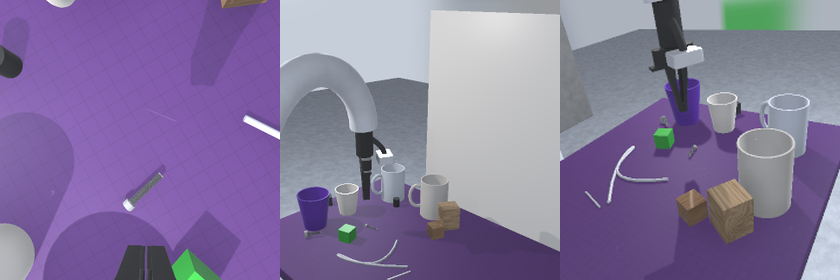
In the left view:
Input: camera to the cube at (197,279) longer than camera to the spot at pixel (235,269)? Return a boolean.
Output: false
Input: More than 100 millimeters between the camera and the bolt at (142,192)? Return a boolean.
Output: true
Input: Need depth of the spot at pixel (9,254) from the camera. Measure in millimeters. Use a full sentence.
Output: The distance from the camera to the spot at pixel (9,254) is 173 millimeters.
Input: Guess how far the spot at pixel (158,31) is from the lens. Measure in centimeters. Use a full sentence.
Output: The camera sees the spot at pixel (158,31) at a depth of 20.4 centimeters.
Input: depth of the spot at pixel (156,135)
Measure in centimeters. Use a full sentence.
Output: The camera is separated from the spot at pixel (156,135) by 20.5 centimeters.
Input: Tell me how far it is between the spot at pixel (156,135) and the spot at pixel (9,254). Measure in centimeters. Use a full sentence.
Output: As the crow flies, the spot at pixel (156,135) to the spot at pixel (9,254) is 13.3 centimeters.
